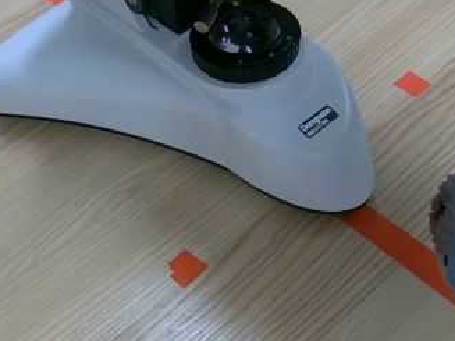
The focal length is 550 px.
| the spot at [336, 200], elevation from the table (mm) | 22 |
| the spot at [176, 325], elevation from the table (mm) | 0 |
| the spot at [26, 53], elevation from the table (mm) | 54 |
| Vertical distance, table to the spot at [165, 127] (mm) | 35 |
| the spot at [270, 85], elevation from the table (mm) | 70 |
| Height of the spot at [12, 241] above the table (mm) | 0 |
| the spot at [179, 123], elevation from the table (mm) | 42 |
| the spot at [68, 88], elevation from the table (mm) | 47 |
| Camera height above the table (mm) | 288 |
